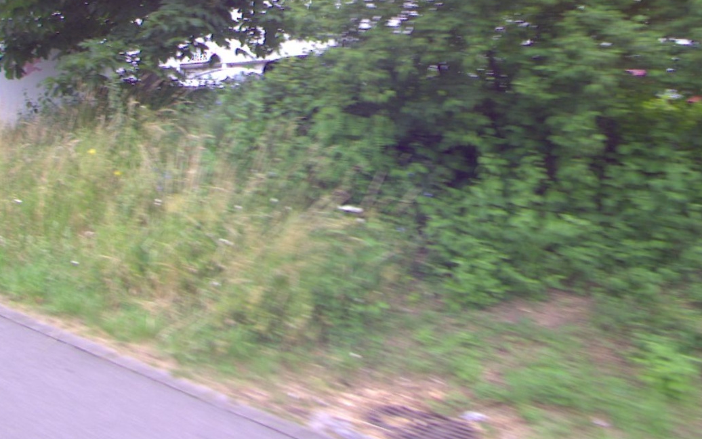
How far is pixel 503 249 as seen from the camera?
546cm

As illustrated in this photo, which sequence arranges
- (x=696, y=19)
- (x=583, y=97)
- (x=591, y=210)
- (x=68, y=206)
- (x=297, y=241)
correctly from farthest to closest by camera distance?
1. (x=68, y=206)
2. (x=591, y=210)
3. (x=583, y=97)
4. (x=696, y=19)
5. (x=297, y=241)

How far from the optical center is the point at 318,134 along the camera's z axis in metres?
6.54

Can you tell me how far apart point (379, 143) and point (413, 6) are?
1.21 metres

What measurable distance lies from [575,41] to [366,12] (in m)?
2.06

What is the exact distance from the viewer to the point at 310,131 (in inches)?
255

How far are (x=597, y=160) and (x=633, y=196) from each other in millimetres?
1239

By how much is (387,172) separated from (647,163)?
7.43 ft

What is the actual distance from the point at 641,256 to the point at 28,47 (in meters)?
9.18

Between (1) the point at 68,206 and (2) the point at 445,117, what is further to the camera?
(1) the point at 68,206

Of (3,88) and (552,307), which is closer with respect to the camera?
(552,307)

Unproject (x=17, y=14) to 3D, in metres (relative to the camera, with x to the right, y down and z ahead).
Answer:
(-4.52, -2.66, 8.68)

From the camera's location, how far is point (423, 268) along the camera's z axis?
222 inches

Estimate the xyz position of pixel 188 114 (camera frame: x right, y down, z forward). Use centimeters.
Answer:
(-192, -118, 770)

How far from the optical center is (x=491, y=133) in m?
6.06

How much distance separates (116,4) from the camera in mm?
9479

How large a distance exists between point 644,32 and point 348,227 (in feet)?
9.04

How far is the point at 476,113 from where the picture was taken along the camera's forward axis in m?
6.58

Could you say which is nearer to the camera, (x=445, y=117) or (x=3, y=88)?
(x=445, y=117)

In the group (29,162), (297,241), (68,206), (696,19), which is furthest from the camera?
(29,162)

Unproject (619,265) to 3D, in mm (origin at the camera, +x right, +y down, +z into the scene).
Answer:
(2116, 343, 5432)

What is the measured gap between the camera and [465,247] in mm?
5436

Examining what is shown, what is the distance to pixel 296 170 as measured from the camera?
6.43 m
